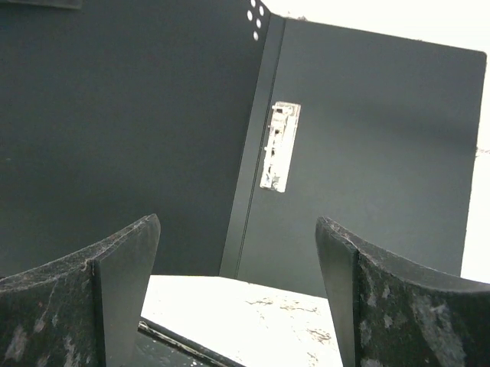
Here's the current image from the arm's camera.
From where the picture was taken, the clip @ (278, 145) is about 33.5 cm away.
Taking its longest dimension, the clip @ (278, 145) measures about 10.0 cm.
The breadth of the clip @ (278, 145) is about 2.9 cm.
